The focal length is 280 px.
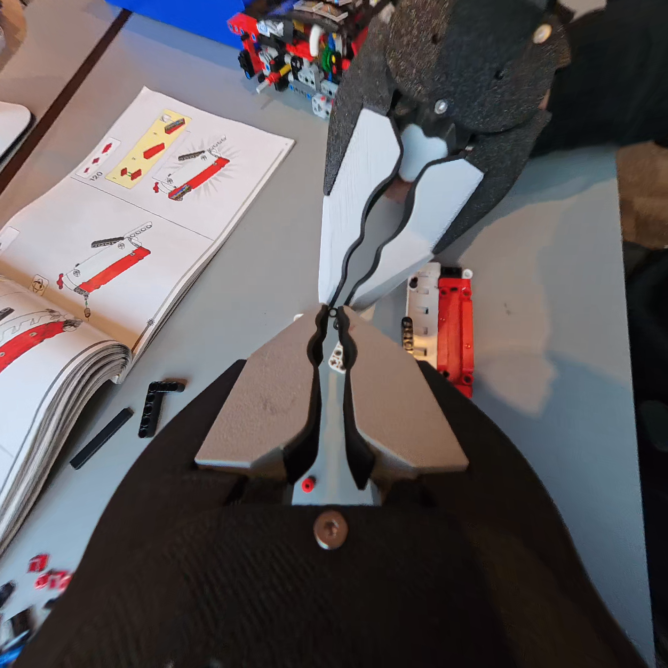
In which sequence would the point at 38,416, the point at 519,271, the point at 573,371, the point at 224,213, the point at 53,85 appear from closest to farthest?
the point at 38,416, the point at 573,371, the point at 519,271, the point at 224,213, the point at 53,85

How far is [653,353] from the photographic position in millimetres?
194

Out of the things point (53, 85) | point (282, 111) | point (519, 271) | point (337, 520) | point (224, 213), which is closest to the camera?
point (337, 520)

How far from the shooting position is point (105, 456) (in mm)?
199

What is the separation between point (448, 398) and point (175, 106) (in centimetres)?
40.7

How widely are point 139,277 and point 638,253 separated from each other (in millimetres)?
470

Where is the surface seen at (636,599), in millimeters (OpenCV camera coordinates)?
(168, 147, 155)

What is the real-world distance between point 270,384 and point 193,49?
47.0 centimetres

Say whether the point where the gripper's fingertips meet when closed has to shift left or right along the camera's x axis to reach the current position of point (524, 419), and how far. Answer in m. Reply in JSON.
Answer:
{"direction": "right", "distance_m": 0.129}

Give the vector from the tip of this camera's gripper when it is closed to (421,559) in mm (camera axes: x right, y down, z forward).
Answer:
(15, 52, -106)

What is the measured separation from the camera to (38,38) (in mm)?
373

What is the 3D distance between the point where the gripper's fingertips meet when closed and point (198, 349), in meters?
0.130

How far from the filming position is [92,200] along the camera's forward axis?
0.885 ft

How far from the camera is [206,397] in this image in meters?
0.081

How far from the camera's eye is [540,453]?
7.15 inches

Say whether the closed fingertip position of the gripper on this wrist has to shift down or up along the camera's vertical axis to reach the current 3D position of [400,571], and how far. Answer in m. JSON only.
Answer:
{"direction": "down", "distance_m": 0.053}

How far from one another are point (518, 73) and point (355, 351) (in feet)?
0.442

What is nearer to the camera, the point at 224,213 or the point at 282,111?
the point at 224,213

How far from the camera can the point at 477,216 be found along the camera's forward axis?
0.134 meters

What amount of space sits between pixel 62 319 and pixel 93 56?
0.387m

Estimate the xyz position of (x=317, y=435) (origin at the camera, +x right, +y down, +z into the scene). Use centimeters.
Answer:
(-0.5, 2.9, 8.1)

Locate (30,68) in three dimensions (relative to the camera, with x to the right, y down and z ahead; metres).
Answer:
(-0.382, -0.335, 0.354)

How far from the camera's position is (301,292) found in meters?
0.231

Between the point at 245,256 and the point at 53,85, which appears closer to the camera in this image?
the point at 245,256

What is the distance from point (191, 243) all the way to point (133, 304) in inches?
2.75

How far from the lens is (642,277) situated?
23.3cm
